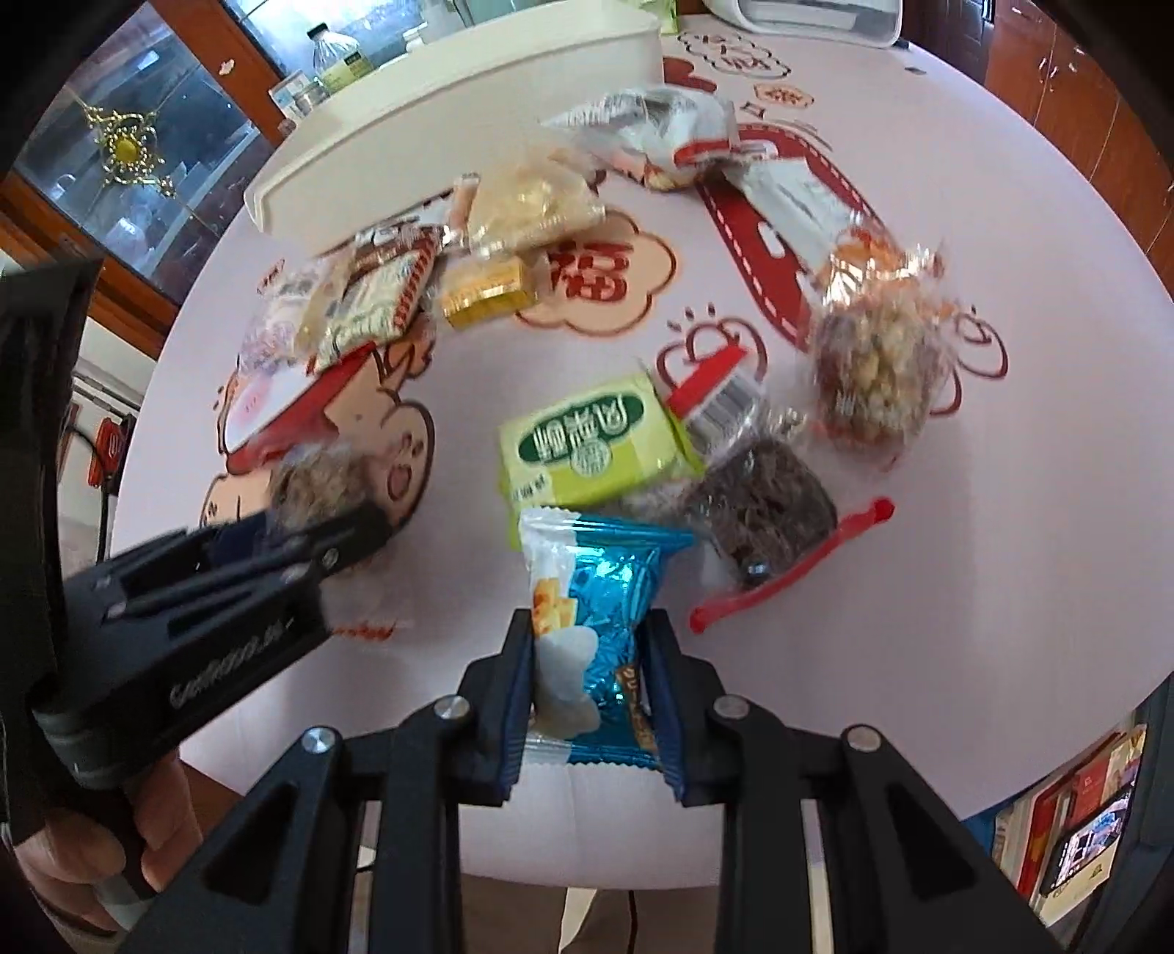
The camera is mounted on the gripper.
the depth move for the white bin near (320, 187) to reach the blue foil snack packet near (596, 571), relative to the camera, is closer
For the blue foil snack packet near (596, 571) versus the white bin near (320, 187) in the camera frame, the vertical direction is down.
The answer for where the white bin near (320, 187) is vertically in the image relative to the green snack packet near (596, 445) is up.
